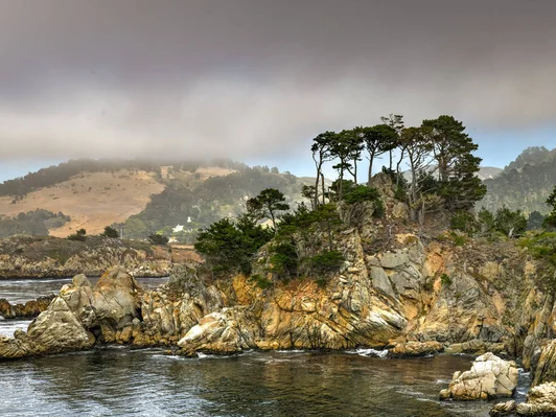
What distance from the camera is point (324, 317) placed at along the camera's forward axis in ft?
230

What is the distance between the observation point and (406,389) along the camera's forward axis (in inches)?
1846

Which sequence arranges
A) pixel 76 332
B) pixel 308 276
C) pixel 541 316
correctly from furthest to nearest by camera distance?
pixel 308 276 → pixel 76 332 → pixel 541 316

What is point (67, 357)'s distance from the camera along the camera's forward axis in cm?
6114

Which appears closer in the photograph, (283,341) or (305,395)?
(305,395)

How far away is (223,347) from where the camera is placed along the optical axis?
209 ft

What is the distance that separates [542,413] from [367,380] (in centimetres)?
1681

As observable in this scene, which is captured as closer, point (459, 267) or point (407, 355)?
point (407, 355)

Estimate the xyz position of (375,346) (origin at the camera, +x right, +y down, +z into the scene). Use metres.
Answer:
(13.68, 19.37, 68.24)

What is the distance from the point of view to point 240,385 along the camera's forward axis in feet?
161

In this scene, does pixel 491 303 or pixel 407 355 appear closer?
pixel 407 355

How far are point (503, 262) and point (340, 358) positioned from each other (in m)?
34.2

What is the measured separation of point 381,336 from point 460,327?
11.4 meters

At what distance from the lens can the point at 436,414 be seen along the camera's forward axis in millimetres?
39532

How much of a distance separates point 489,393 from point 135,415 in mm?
30980

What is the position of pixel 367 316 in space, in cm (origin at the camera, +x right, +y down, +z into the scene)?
(1295, 1565, 7061)

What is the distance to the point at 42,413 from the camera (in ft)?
132

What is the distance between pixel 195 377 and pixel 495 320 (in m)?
44.9

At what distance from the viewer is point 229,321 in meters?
66.7

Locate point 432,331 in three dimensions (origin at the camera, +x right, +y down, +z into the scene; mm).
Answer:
(22150, 17763, 70179)

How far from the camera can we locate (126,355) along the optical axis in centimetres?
6286

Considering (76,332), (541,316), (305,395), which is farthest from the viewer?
(76,332)

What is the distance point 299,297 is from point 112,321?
28336mm
